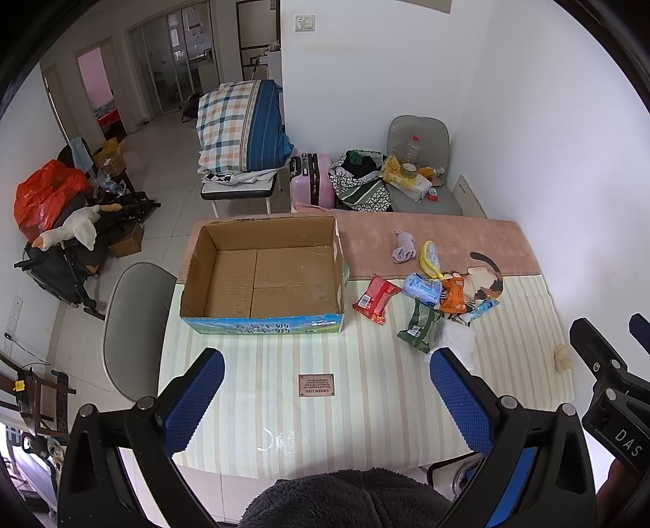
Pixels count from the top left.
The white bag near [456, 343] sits 0.500 m from the camera.
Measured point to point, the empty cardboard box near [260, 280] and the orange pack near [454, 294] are 0.502 m apart.
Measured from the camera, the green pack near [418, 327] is 0.535 m away.
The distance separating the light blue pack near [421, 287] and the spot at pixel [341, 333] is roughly 0.231 m.
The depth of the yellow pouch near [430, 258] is 0.642 m.
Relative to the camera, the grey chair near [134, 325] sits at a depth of 0.477 m.
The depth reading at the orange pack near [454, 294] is 0.580 m.
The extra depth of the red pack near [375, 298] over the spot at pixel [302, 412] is 0.108 m.
